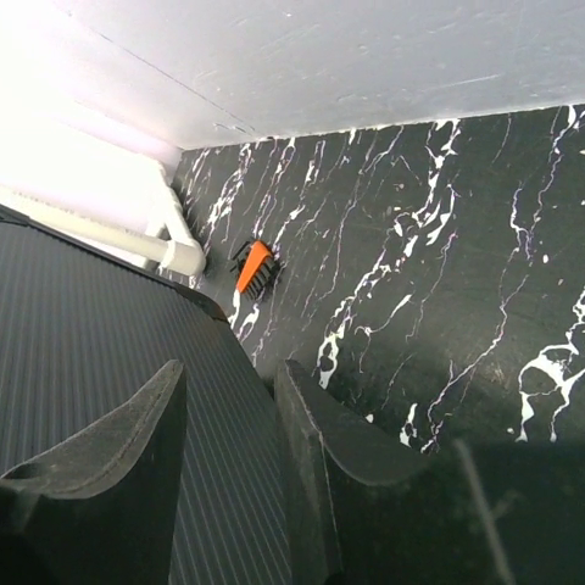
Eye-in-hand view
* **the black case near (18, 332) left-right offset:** 10.1 centimetres to the left.
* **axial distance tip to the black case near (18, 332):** 6.9 centimetres.
